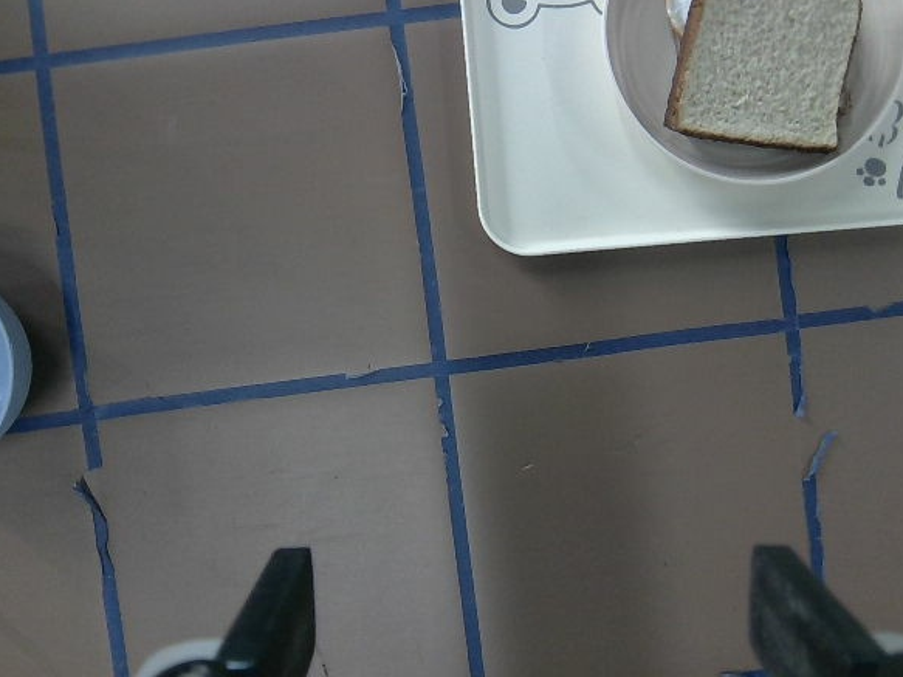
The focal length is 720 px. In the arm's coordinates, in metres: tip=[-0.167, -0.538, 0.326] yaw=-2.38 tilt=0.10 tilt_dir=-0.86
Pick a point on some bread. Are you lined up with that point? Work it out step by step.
Bread: pixel (769, 41)
Spot straight below the gripper: (487, 390)
Error right in the image: about 0.175 m
Error up in the image: about 0.220 m
Image right, in the arm's axes = (cos(yaw), sin(yaw)) = (cos(-2.38), sin(-2.38)) = (-0.724, -0.690)
Image up, in the arm's axes = (-sin(yaw), cos(yaw)) = (0.690, -0.724)
Move = error right * image right + error up * image up = 0.175 * (-0.724, -0.690) + 0.220 * (0.690, -0.724) = (0.025, -0.280) m
Goal = tip + move = (-0.167, -0.538) + (0.025, -0.280) = (-0.142, -0.818) m
Length of the move = sqrt(0.025^2 + (-0.280)^2) = 0.281 m
Lined up (within 0.02 m)? 0.281 >= 0.02, so no
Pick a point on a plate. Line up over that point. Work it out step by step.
Plate: pixel (635, 41)
Spot straight below the gripper: (487, 390)
Error right in the image: about 0.101 m
Error up in the image: about 0.234 m
Image right, in the arm's axes = (cos(yaw), sin(yaw)) = (cos(-2.38), sin(-2.38)) = (-0.724, -0.690)
Image up, in the arm's axes = (-sin(yaw), cos(yaw)) = (0.690, -0.724)
Move = error right * image right + error up * image up = 0.101 * (-0.724, -0.690) + 0.234 * (0.690, -0.724) = (0.088, -0.239) m
Goal = tip + move = (-0.167, -0.538) + (0.088, -0.239) = (-0.079, -0.777) m
Length of the move = sqrt(0.088^2 + (-0.239)^2) = 0.255 m
Lined up already (within 0.02 m)? 0.255 >= 0.02, so no
